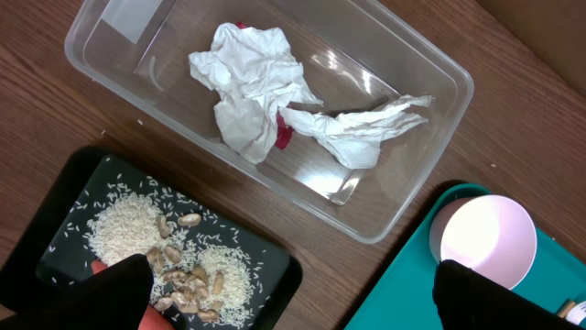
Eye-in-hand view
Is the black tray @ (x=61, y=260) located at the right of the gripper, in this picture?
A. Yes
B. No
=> B
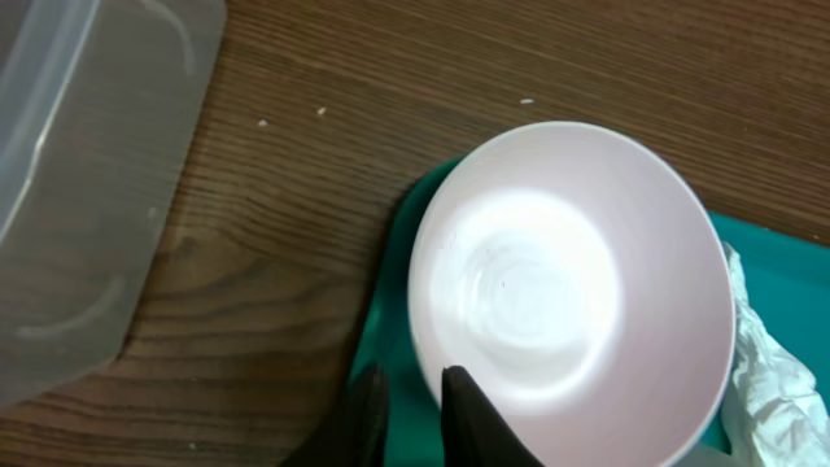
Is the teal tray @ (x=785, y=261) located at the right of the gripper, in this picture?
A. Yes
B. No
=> A
